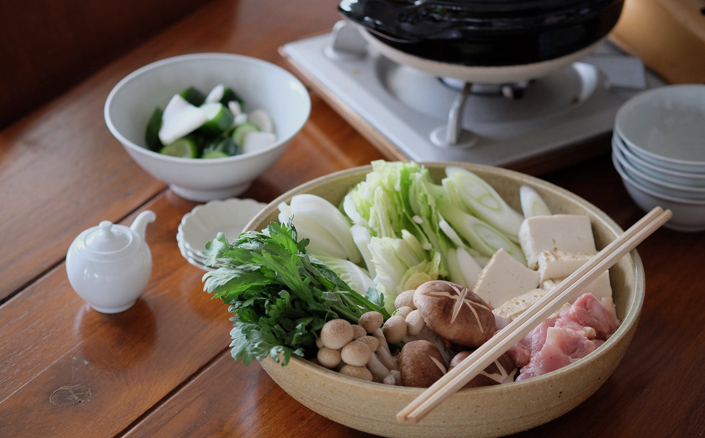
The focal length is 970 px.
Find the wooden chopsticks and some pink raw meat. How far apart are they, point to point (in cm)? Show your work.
Wooden chopsticks: pixel (531, 317), depth ≈ 58.7 cm
Pink raw meat: pixel (565, 337), depth ≈ 61.3 cm
Difference across the image ≈ 3.0 cm
Depth difference = 61.3 − 58.7 = 2.6 cm
Distance = √(difference across the image² + depth difference²) = √(3.0² + 2.6²) = 4.0 cm
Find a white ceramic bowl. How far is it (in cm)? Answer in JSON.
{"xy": [205, 77], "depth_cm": 87.7}
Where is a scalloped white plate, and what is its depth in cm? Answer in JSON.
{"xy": [215, 223], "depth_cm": 75.5}
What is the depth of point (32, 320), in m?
0.682
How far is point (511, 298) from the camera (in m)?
0.675
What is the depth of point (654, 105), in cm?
81.4
